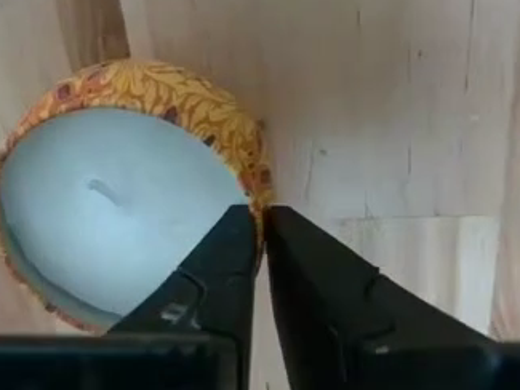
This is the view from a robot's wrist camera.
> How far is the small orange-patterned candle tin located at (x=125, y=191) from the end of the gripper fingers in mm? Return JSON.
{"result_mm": 33}
